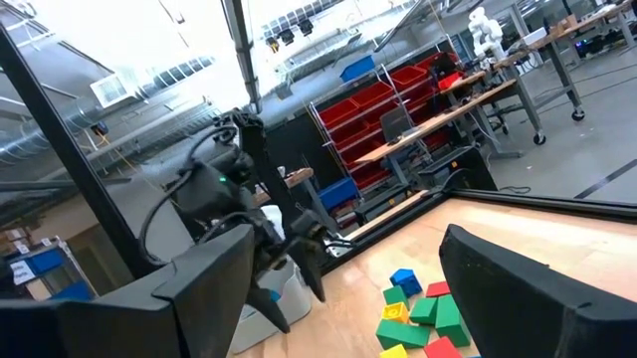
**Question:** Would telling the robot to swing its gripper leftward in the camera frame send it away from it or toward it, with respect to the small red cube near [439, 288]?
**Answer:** away from it

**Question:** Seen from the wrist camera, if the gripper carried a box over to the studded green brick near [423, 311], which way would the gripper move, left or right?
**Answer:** right

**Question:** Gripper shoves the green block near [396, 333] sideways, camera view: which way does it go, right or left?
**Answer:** right

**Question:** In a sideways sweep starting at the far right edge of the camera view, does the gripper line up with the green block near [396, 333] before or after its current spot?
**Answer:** before

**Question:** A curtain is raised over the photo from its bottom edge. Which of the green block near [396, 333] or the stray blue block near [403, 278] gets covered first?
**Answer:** the green block

